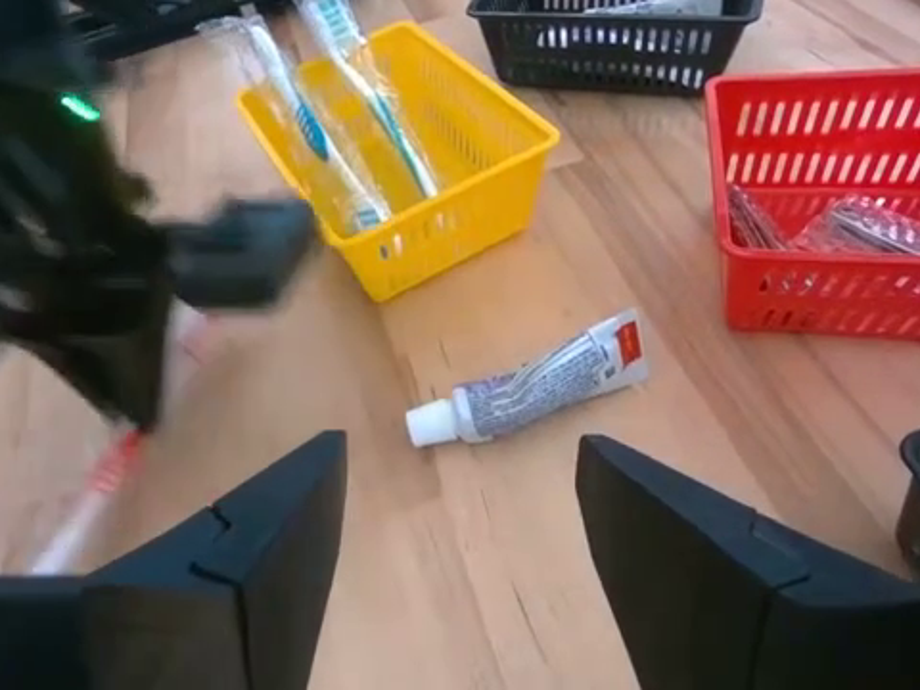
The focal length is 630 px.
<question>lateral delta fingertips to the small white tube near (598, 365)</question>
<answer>It's 60 millimeters to the right.</answer>
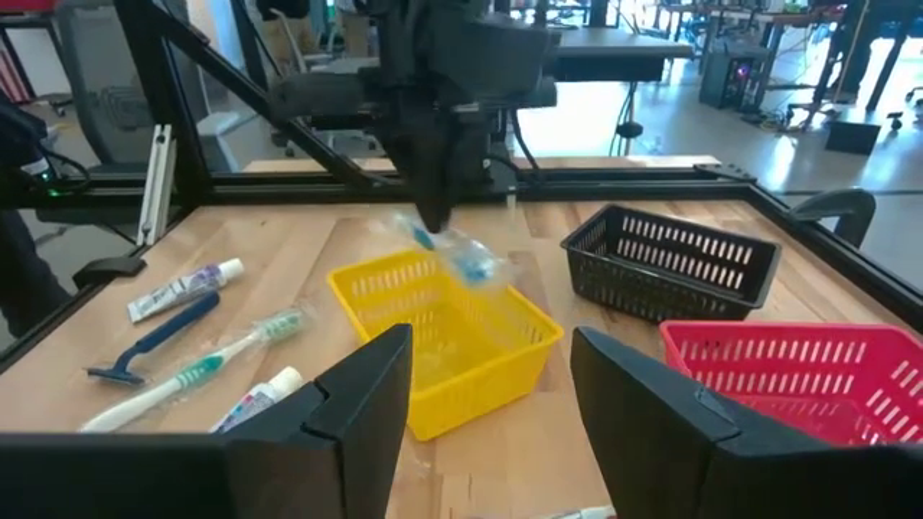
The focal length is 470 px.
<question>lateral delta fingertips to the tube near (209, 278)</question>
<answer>It's 244 millimeters to the left.</answer>
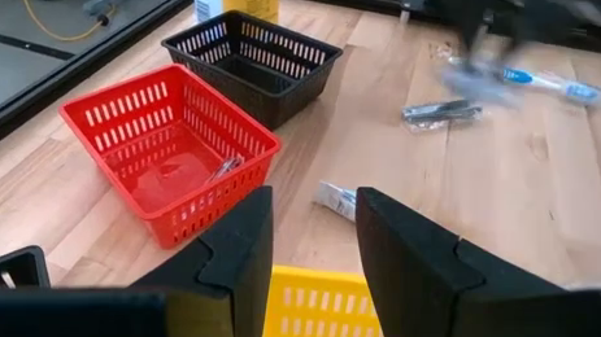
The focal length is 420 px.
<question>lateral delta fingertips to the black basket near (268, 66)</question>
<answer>It's 24 millimeters to the left.</answer>
